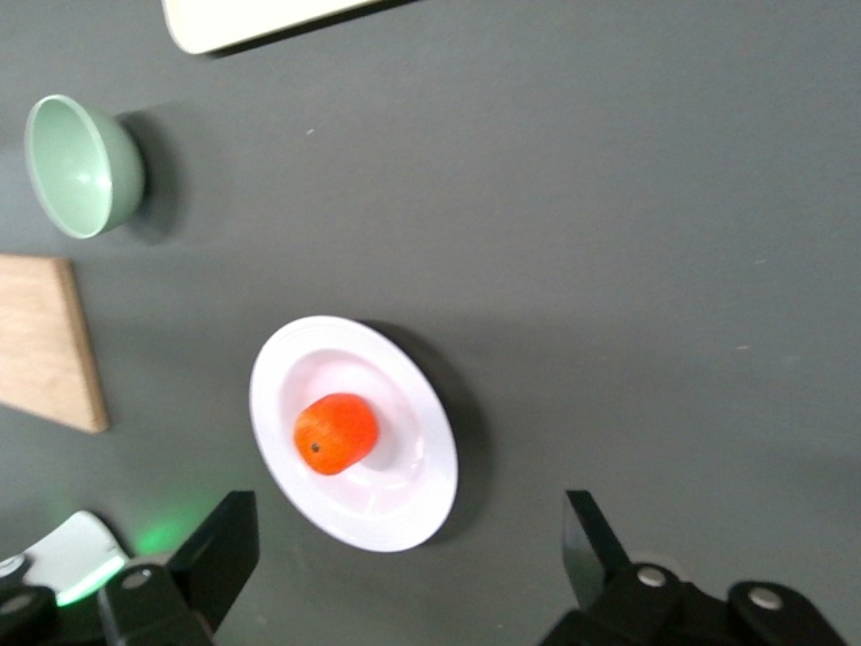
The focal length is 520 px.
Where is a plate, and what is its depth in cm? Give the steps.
Position in the image: (390, 501)
Edge pixels: (297, 321), (410, 547)
Apparent size = sqrt((410 - 297)^2 + (547 - 321)^2) = 253 px
True size ≈ 21.3 cm
Distance from the camera = focal length * true size / apparent size = 520 * 21.3 / 253 = 43.8 cm
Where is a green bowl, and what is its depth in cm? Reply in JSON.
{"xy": [85, 167], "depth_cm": 54.7}
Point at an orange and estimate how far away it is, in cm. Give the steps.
Position in the image: (337, 431)
Edge pixels: (300, 454), (371, 410)
Apparent size = sqrt((371 - 300)^2 + (454 - 410)^2) = 84 px
True size ≈ 7.0 cm
Distance from the camera = focal length * true size / apparent size = 520 * 7.0 / 84 = 43.3 cm
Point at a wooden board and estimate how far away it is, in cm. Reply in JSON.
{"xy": [49, 377], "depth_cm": 72.4}
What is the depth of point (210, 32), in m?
0.44
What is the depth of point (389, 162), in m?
0.40
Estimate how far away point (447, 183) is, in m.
0.38
